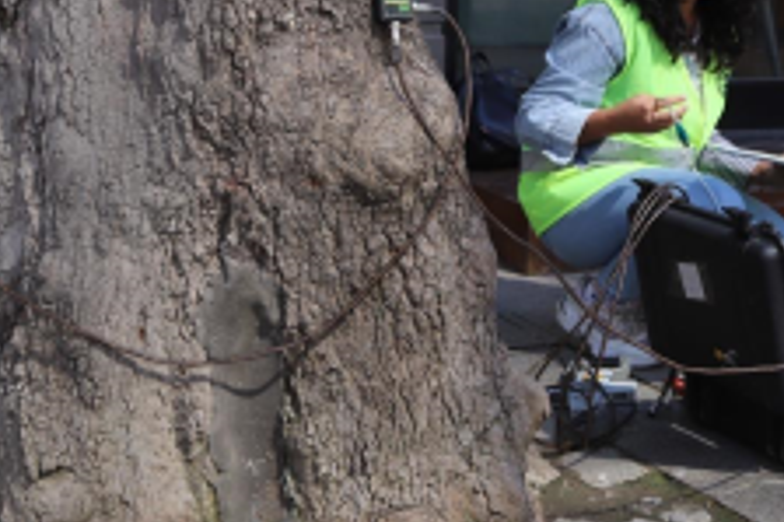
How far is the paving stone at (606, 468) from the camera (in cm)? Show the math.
Endpoints: (562, 461), (649, 471)
Actual size ≈ 22.2 cm
Apparent size = √((649 − 562)² + (471 − 461)²) = 88 px
Focal length ≈ 1800 px
Depth = focal length × actual size / apparent size = 1800 × 22.2 / 88 = 454.1 cm
